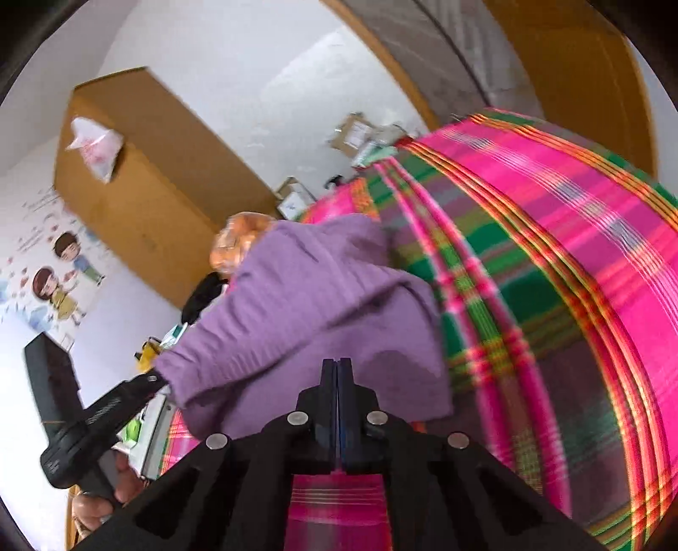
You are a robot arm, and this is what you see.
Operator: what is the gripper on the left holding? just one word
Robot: fabric
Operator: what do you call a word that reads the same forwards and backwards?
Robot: it's called a palindrome.
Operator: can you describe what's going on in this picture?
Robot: a purple piece of fabric is lying on a bright pink and green plaid cover, with black gripper jaws in the foreground. on the left, a hand is working a second black gripper at the edge of the fabric. behind that there's a brown cupboard, some clutter and a pale wall with cartoon decorations.
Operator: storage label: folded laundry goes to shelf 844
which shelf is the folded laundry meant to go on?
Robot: shelf 844
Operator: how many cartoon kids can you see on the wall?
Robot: there are two cartoon kids on the wall.
Operator: Distance from the wooden cupboard located at column 140, row 178 to the point at column 361, row 419?
Robot: about 1285 millimetres
